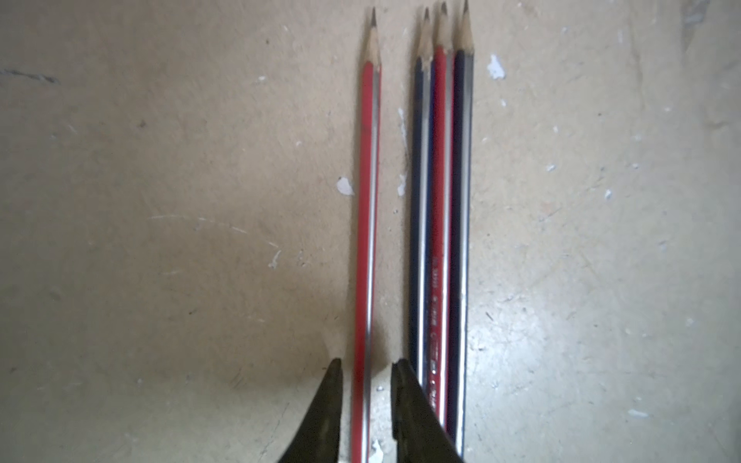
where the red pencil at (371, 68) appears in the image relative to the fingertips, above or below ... above
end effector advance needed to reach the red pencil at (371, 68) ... 4.8 centimetres
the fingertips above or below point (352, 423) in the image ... above
